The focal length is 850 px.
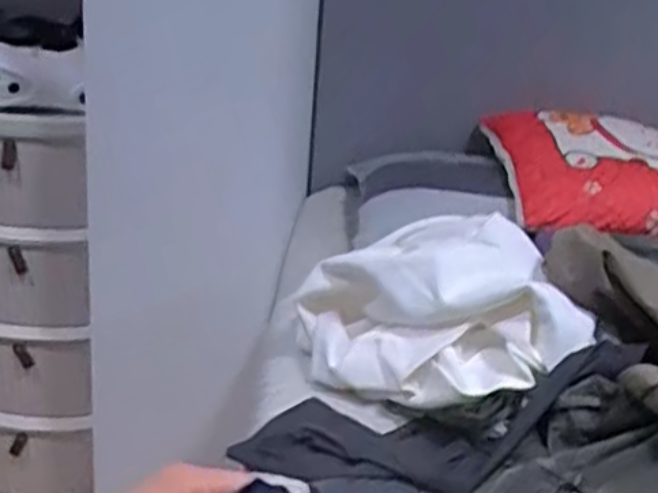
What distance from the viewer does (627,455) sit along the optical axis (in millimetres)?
831

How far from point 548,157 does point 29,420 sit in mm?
1090

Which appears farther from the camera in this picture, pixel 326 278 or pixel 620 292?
pixel 326 278

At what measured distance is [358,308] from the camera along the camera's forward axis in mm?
1183

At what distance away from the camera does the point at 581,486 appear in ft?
2.644

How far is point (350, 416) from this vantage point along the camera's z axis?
104.9cm

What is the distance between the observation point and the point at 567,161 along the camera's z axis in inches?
60.22

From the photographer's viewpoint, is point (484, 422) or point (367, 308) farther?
point (367, 308)

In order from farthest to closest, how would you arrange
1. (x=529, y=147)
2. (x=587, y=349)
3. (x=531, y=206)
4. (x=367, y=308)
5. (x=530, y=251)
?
(x=529, y=147), (x=531, y=206), (x=367, y=308), (x=530, y=251), (x=587, y=349)

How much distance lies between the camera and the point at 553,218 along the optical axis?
4.728 feet

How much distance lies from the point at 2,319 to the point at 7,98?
1.455 feet

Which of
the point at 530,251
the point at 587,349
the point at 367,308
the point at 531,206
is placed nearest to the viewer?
the point at 587,349

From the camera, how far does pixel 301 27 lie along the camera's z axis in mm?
1518

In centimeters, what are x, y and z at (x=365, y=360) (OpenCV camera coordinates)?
(4.6, 14.2, 107.1)

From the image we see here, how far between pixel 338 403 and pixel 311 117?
818mm

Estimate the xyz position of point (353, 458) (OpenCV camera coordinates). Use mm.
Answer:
(27, 232, 937)

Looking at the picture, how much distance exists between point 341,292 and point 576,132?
26.78 inches

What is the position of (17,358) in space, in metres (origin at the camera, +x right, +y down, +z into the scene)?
(-0.578, 0.208, 1.565)

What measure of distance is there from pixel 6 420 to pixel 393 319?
0.931 meters

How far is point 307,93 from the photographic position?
1.667 meters

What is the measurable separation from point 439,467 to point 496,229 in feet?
1.062

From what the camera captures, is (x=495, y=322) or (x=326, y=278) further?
(x=326, y=278)

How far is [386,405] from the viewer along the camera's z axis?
1053 mm
